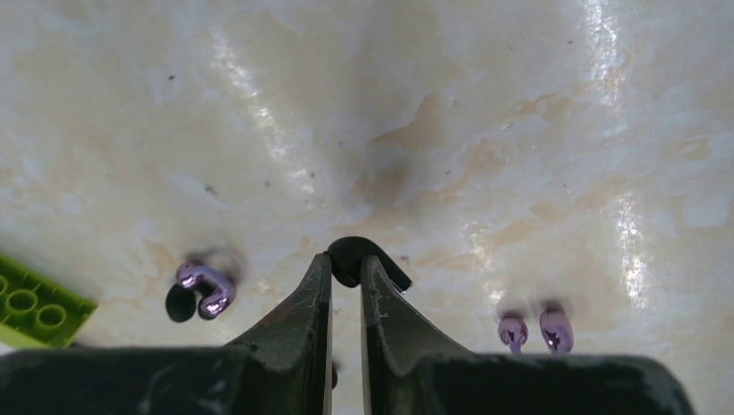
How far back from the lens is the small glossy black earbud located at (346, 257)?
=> about 139 mm
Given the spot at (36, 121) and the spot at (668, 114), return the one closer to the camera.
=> the spot at (668, 114)
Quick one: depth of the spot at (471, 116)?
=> about 134 mm
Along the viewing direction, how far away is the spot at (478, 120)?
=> about 134 mm
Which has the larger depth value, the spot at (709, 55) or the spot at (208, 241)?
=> the spot at (208, 241)
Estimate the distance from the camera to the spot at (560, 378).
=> about 33 mm
